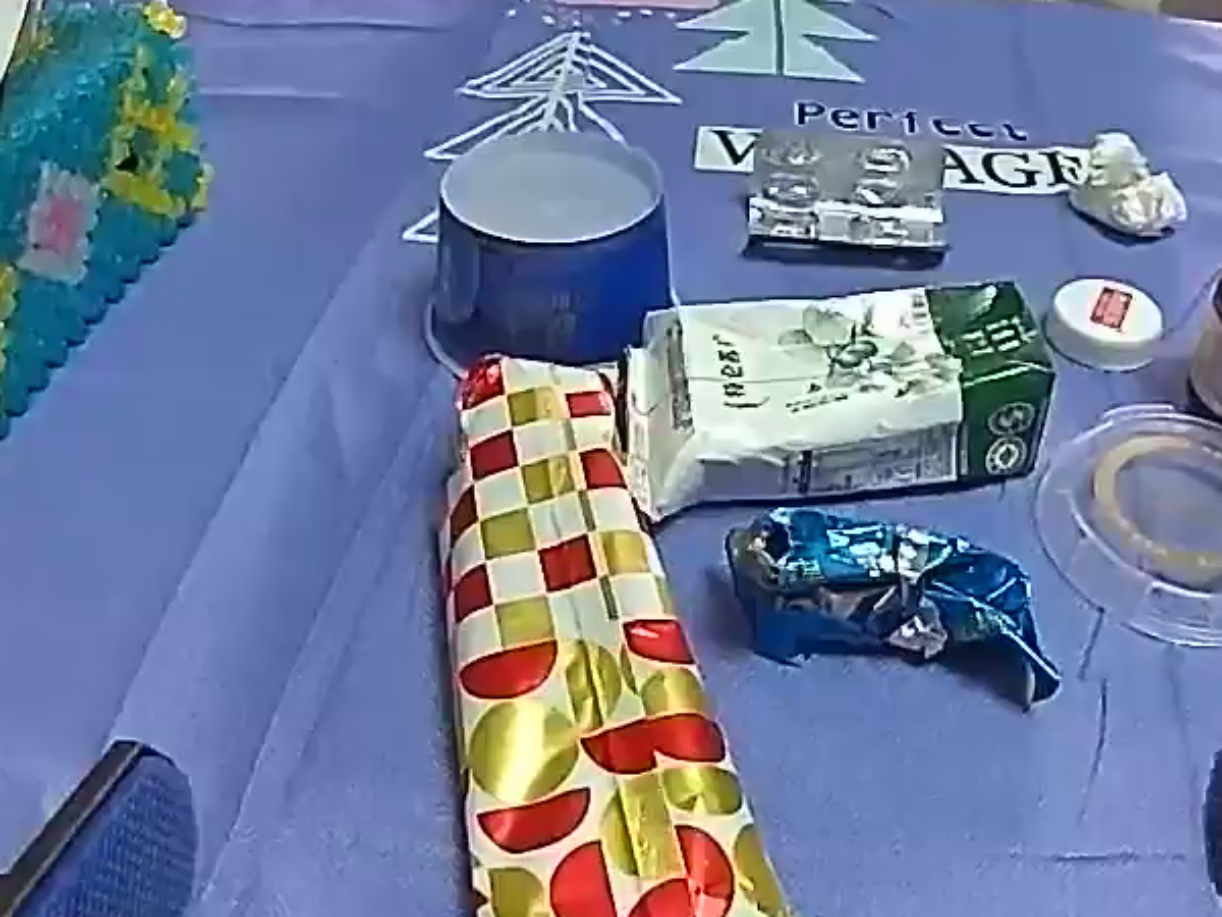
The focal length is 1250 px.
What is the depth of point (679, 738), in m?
0.27
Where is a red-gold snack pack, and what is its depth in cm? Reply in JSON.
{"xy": [607, 734], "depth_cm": 26.7}
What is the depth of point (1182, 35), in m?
0.64
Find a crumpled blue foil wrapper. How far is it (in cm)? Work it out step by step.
Location: (893, 606)
Edges: (883, 657), (906, 525)
Size in the image = √((906 - 883)² + (657 - 525)²) = 134 px
Physical size ≈ 3.4 cm
Distance = focal length × physical size / size in the image = 1250 × 3.4 / 134 = 31.7 cm
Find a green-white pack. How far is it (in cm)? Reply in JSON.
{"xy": [842, 398], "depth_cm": 34.6}
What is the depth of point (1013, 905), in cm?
25.5
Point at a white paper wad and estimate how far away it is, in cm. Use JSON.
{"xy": [1127, 188], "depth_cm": 46.4}
